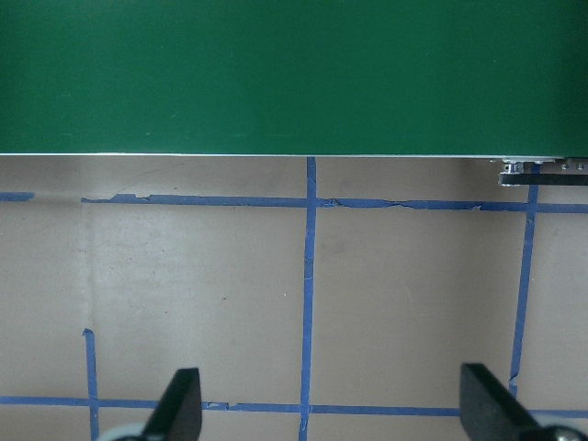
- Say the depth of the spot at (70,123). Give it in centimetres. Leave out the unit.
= 38.5
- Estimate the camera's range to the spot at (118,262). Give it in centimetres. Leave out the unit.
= 47.7
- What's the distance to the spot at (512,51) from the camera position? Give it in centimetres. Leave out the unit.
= 37.3
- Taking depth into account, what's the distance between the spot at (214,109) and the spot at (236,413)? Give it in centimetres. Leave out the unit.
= 34.6
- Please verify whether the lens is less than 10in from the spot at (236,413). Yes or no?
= No.
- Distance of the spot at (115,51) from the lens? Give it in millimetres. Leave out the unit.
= 379
